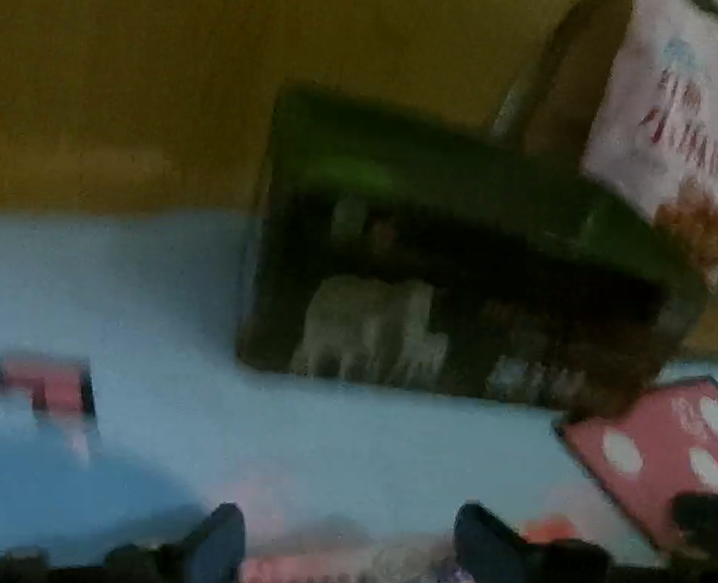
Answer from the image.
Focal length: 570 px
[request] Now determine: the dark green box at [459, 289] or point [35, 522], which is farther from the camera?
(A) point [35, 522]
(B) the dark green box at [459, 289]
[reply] (B) the dark green box at [459, 289]
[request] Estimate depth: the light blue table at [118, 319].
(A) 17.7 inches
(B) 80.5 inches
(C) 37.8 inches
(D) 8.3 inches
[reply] (D) 8.3 inches
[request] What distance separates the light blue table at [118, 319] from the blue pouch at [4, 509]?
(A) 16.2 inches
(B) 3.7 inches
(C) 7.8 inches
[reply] (B) 3.7 inches
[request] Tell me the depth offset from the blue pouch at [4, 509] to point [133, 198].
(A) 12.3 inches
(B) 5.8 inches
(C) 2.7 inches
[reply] (B) 5.8 inches
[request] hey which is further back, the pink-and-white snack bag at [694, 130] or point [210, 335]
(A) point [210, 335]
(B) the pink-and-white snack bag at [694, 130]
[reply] (B) the pink-and-white snack bag at [694, 130]
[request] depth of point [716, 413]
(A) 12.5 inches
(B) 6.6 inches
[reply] (A) 12.5 inches
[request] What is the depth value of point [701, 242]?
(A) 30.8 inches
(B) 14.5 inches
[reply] (B) 14.5 inches
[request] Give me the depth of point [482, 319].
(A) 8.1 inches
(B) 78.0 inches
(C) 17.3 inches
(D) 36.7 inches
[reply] (A) 8.1 inches
